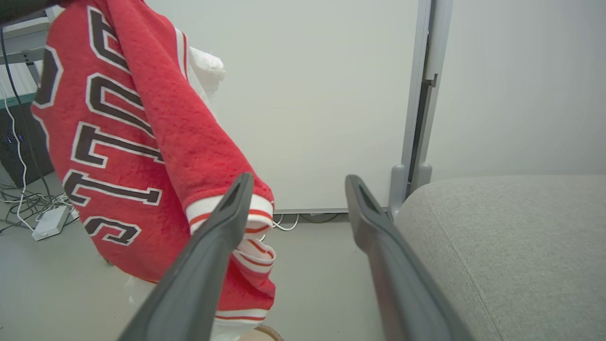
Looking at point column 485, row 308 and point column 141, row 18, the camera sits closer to point column 141, row 18.
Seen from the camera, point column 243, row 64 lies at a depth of 61.6 cm.
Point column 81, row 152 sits 14.2 cm from the camera.
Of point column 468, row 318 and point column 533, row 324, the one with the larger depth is point column 468, row 318.
